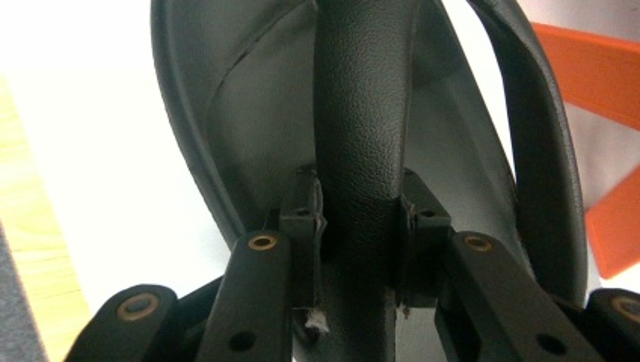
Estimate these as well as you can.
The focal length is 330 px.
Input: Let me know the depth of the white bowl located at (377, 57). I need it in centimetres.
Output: The camera can't see the white bowl from here.
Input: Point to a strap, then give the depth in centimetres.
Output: (363, 128), 8.1 cm
